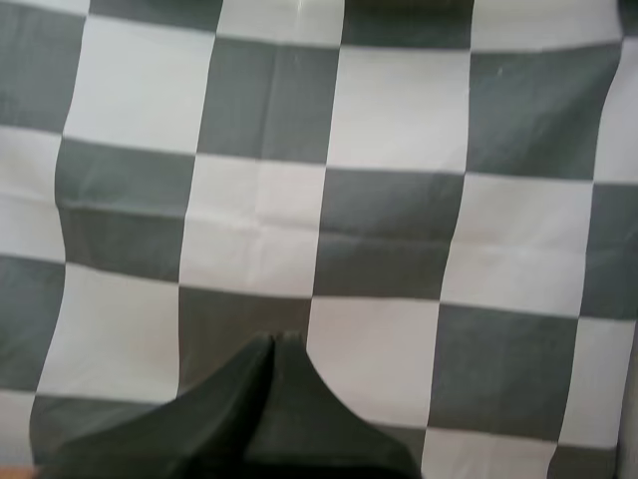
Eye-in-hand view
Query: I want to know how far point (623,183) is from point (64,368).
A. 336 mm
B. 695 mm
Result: B
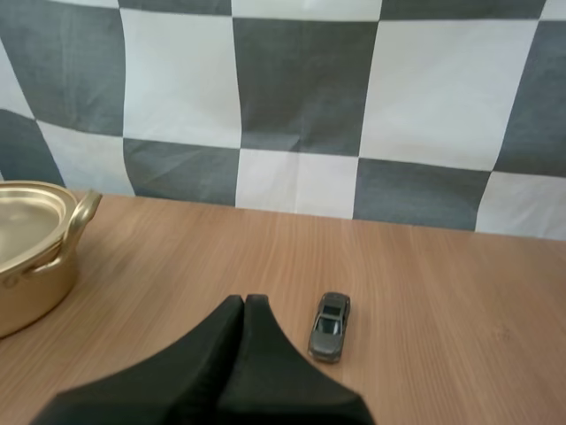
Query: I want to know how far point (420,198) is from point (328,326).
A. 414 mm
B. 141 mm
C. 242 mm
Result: C
